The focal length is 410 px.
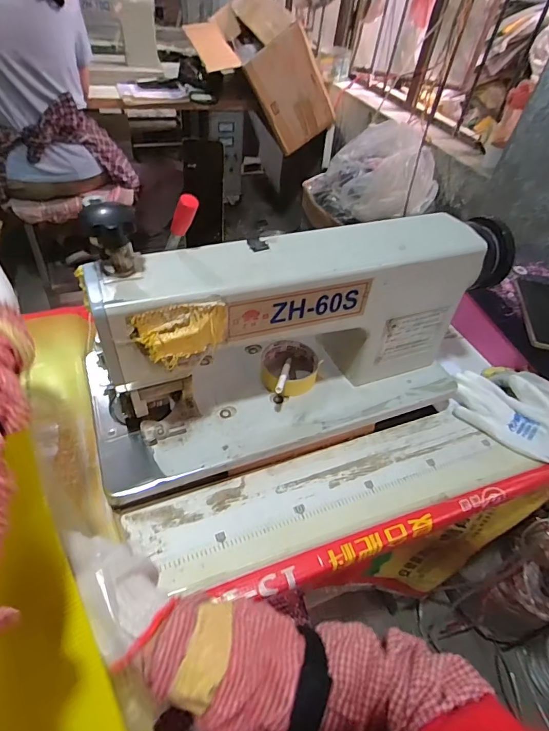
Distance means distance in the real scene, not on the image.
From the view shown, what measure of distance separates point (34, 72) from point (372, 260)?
4.354ft

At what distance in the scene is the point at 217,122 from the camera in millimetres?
1792

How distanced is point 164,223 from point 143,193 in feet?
0.61

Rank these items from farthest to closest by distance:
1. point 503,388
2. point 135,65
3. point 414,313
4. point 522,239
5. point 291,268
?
1. point 135,65
2. point 522,239
3. point 503,388
4. point 414,313
5. point 291,268

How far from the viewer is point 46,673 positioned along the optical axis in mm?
261

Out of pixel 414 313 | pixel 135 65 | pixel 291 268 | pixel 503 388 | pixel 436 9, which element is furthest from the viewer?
pixel 135 65

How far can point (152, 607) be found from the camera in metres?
0.29

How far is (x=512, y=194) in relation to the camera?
1167 millimetres

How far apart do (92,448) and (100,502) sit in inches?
2.60

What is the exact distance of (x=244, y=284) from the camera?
39.8 cm

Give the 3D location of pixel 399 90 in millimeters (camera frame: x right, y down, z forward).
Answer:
(500, -1097, 1628)

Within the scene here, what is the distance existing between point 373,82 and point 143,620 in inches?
82.02

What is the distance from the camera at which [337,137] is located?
6.159 feet

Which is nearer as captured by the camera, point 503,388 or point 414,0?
point 503,388

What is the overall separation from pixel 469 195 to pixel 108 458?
4.322 ft

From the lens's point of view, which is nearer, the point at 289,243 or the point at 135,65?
the point at 289,243

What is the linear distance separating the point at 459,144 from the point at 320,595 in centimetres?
145.0

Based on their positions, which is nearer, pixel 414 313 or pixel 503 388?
pixel 414 313

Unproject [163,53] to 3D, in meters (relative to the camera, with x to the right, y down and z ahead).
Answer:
(-0.588, -1.655, 2.162)

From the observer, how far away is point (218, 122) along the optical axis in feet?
5.90

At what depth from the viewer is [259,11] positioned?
160.6cm

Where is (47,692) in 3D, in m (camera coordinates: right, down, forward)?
(-0.143, 0.207, 0.258)

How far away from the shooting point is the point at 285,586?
1.442 ft
